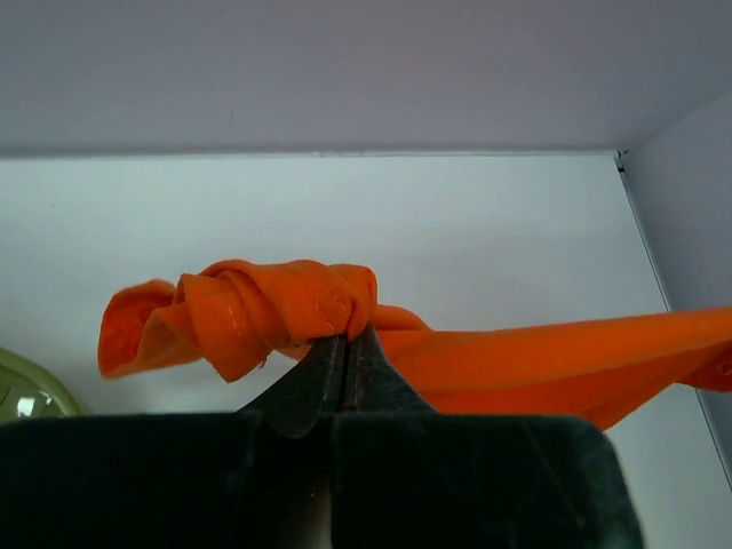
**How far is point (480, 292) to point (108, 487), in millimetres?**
578 millimetres.

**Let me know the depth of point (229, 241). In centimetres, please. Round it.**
49 centimetres.

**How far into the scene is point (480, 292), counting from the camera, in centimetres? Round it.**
58 centimetres.

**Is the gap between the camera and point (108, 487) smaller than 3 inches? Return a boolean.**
True

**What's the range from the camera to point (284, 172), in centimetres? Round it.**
54 centimetres.

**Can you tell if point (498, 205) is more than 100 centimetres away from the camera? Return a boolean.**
False

